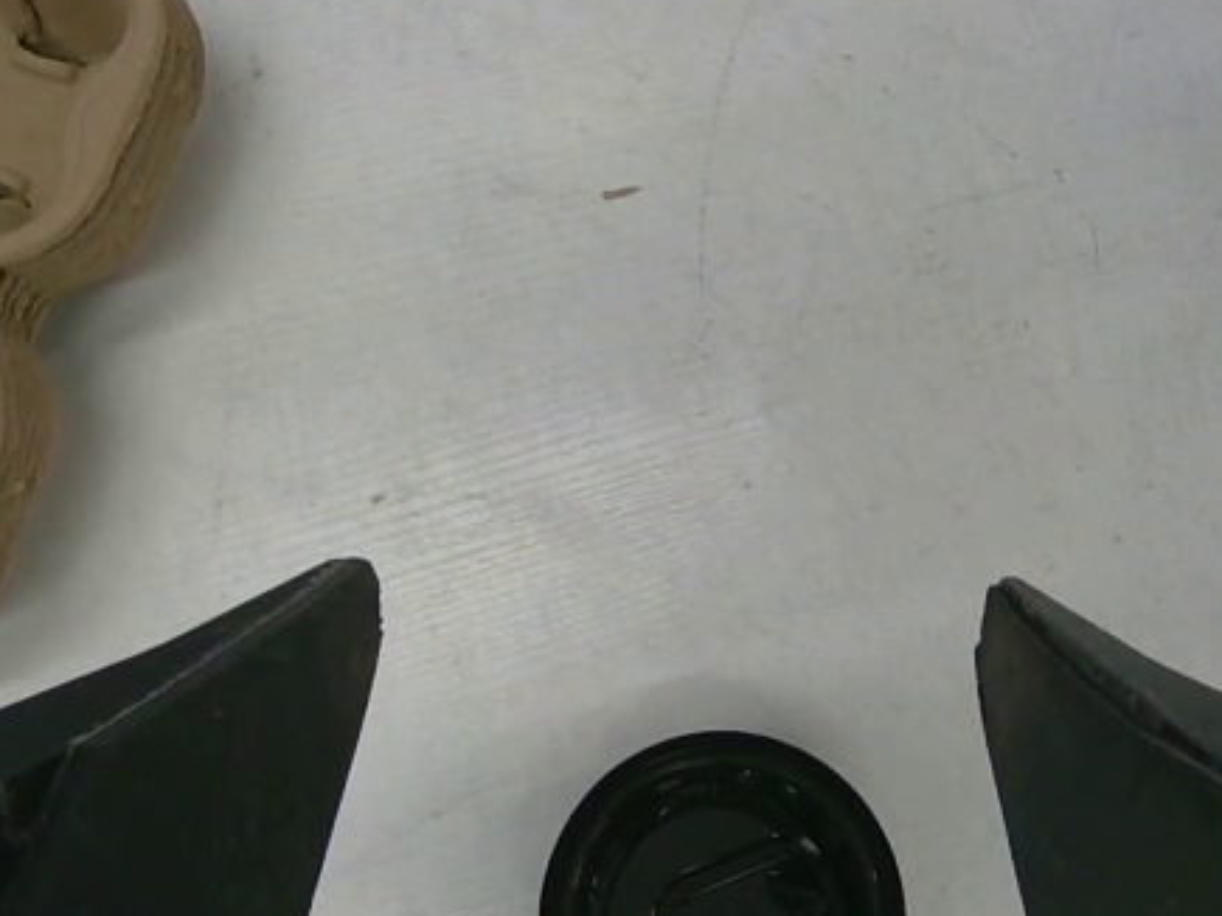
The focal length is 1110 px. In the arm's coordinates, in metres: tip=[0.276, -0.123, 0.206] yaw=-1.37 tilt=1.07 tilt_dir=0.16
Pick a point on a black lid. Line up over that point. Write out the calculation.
Black lid: pixel (726, 892)
Where the gripper would land: (652, 636)
Gap right in the picture ≈ 0.019 m
Gap up in the picture ≈ -0.067 m
Picture right, in the arm's axes = (cos(yaw), sin(yaw)) = (cos(-1.37), sin(-1.37)) = (0.199, -0.980)
Picture up, in the arm's axes = (-sin(yaw), cos(yaw)) = (0.980, 0.199)
Move = gap right * picture right + gap up * picture up = 0.019 * (0.199, -0.980) + (-0.067) * (0.980, 0.199) = (-0.062, -0.032) m
Goal = tip + move = (0.276, -0.123) + (-0.062, -0.032) = (0.214, -0.155) m
Length of the move = sqrt((-0.062)^2 + (-0.032)^2) = 0.070 m
Lined up before the move (within 0.02 m)? 0.070 >= 0.02, so no
